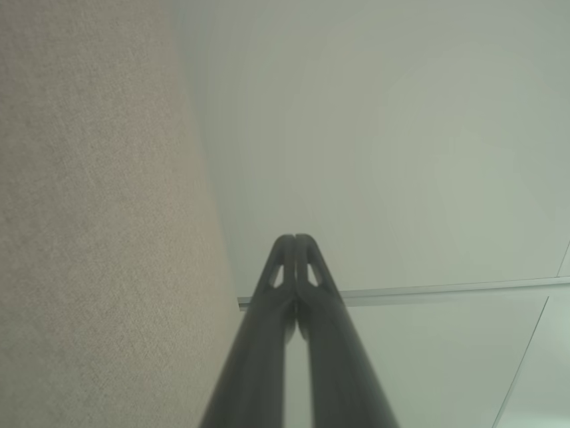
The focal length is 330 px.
range to the surface at x=69, y=297	7.3 inches
depth order the surface at x=565, y=391 vs the surface at x=505, y=77 - farther	the surface at x=565, y=391
distance camera to the surface at x=475, y=219	33.7 inches
real distance the surface at x=355, y=149 to the surface at x=475, y=219	15.5 inches
the surface at x=565, y=391 to the surface at x=69, y=297 dist	63.4 inches
the surface at x=244, y=207 depth estimate	34.0 inches
Euclidean distance the surface at x=505, y=77 to the surface at x=244, y=207	26.7 inches
the surface at x=355, y=149 depth (from camera)	30.8 inches
